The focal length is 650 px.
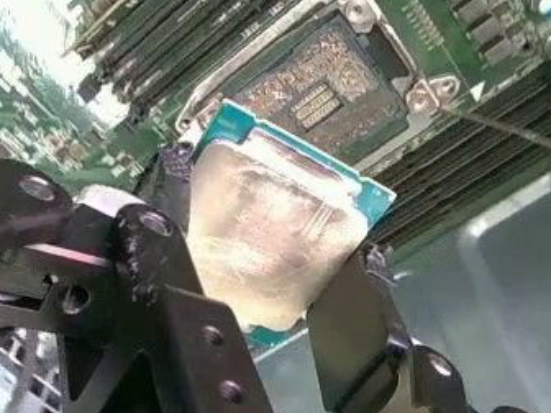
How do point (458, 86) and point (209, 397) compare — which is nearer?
point (209, 397)

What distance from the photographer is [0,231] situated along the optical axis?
88 millimetres

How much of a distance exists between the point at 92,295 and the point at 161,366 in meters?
0.029

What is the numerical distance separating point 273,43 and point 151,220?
16.4 cm

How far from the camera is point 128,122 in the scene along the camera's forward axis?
10.93 inches

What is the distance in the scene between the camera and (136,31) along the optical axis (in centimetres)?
25.6

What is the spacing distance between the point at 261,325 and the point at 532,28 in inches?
7.08

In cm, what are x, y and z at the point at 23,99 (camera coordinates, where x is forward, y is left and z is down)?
(27.0, 10.5, -4.5)

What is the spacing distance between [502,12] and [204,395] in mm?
234

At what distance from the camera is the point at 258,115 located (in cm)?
27.4

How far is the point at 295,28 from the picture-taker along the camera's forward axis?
0.261 meters

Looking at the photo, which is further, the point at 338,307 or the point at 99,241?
the point at 338,307

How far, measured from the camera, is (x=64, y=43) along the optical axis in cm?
26.0

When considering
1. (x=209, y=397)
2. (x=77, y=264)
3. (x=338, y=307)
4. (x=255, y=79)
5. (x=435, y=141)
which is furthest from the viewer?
(x=435, y=141)

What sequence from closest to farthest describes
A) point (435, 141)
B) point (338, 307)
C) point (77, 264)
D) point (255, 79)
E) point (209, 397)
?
point (209, 397)
point (77, 264)
point (338, 307)
point (255, 79)
point (435, 141)

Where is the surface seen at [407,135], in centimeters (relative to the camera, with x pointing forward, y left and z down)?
(28.7, -5.6, -3.0)

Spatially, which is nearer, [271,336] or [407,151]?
[271,336]

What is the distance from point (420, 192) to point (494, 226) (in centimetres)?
3.8

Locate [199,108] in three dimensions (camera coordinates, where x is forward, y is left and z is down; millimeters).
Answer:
(273, 32, -40)

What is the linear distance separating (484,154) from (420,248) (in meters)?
0.053

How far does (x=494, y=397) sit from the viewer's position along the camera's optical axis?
0.770 ft

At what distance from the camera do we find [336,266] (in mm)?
152

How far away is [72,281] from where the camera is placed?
0.101 m
